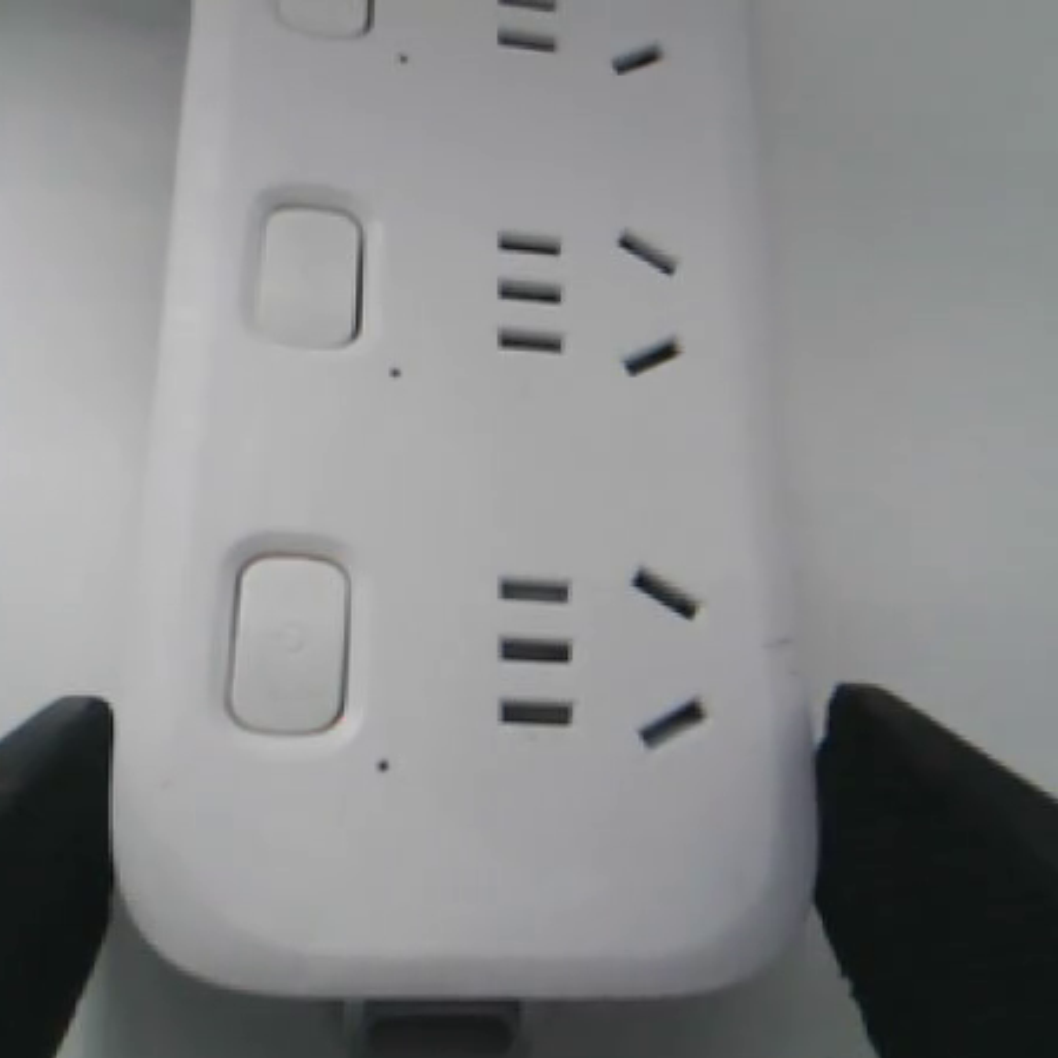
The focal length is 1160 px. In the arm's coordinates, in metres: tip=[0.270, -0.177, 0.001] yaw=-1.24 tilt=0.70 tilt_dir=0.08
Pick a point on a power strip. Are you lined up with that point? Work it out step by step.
Power strip: at (460, 802)
Where the gripper would land if lowered straight down: (471, 821)
Offset right in the picture: about -0.003 m
Offset up in the picture: about 0.001 m
Picture right, in the arm's axes = (cos(yaw), sin(yaw)) = (cos(-1.24), sin(-1.24)) = (0.325, -0.946)
Picture up, in the arm's axes = (-sin(yaw), cos(yaw)) = (0.946, 0.325)
Move = offset right * picture right + offset up * picture up = -0.003 * (0.325, -0.946) + 0.001 * (0.946, 0.325) = (0.000, 0.003) m
Target = tip + move = (0.270, -0.177) + (0.000, 0.003) = (0.270, -0.174) m
Distance to move = sqrt(0.000^2 + 0.003^2) = 0.003 m
Lined up (within 0.02 m)? 0.003 < 0.02, so yes
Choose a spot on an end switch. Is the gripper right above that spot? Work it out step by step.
End switch: at (288, 642)
Where the gripper would land if lowered straight down: (471, 821)
Offset right in the picture: about -0.020 m
Offset up in the picture: about 0.016 m
Picture right, in the arm's axes = (cos(yaw), sin(yaw)) = (cos(-1.24), sin(-1.24)) = (0.325, -0.946)
Picture up, in the arm's axes = (-sin(yaw), cos(yaw)) = (0.946, 0.325)
Move = offset right * picture right + offset up * picture up = -0.020 * (0.325, -0.946) + 0.016 * (0.946, 0.325) = (0.009, 0.024) m
Target = tip + move = (0.270, -0.177) + (0.009, 0.024) = (0.279, -0.153) m
Distance to move = sqrt(0.009^2 + 0.024^2) = 0.026 m
Lined up (within 0.02 m)? 0.026 >= 0.02, so no
